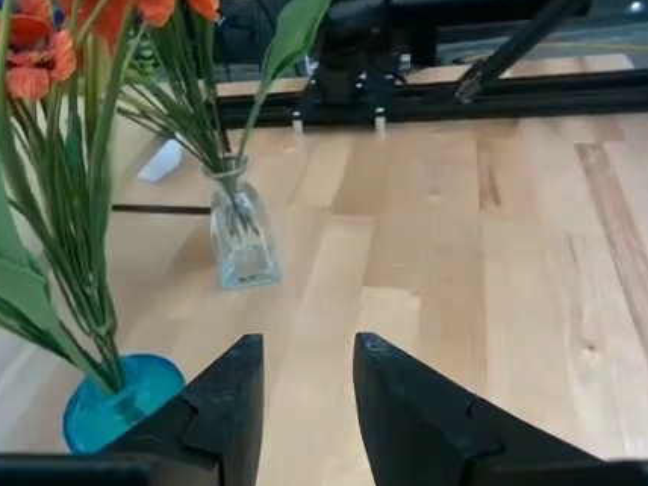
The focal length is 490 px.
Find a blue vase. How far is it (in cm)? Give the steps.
Location: (103, 417)
Edges: (63, 435), (167, 359)
Apparent size = sqrt((167 - 63)^2 + (435 - 359)^2) = 129 px
Real size: about 7.0 cm
Depth = focal length * real size / apparent size = 490 * 7.0 / 129 = 26.6 cm
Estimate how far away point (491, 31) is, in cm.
82.4
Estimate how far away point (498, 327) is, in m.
0.36
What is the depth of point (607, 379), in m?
0.31
